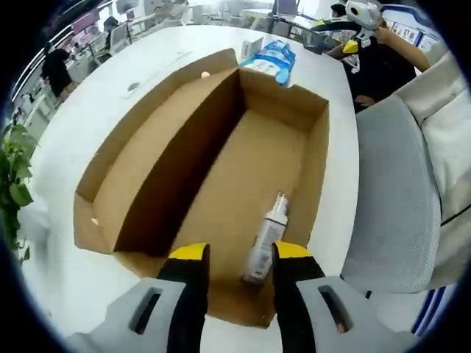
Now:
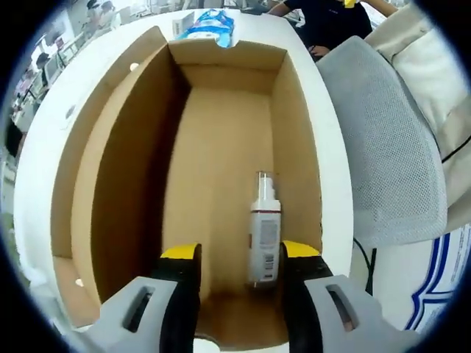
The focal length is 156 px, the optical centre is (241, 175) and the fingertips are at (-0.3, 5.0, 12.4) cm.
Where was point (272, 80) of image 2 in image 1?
[313, 122]
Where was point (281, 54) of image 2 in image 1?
[323, 103]
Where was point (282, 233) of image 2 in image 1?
[282, 240]
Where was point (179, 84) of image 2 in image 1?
[238, 100]
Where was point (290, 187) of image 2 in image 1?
[298, 208]
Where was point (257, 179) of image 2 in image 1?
[276, 196]
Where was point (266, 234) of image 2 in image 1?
[269, 238]
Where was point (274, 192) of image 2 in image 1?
[285, 210]
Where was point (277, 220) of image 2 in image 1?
[281, 231]
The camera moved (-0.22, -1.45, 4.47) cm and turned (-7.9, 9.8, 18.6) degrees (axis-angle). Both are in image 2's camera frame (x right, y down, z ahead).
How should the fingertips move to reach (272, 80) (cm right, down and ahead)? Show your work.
Match in image 1: (313, 122)
Lens distortion: too large to triangulate
Depth ≈ 19.5 cm
Right of the camera ≈ 4.6 cm
Down from the camera ≈ -13.9 cm
Offset = (right, down, depth) − fingertips = (4.6, -13.9, 19.5) − (-0.3, 5.0, 12.4) = (4.9, -18.9, 7.1) cm
Would the fingertips close on that exact spot? no
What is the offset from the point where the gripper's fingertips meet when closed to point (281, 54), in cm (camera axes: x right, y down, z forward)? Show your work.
Match in image 1: (323, 103)
Lens distortion: too large to triangulate
Depth ≈ 14.6 cm
Right of the camera ≈ 5.1 cm
Down from the camera ≈ -15.1 cm
Offset = (right, down, depth) − fingertips = (5.1, -15.1, 14.6) − (-0.3, 5.0, 12.4) = (5.4, -20.1, 2.2) cm
Would the fingertips close on that exact spot? no
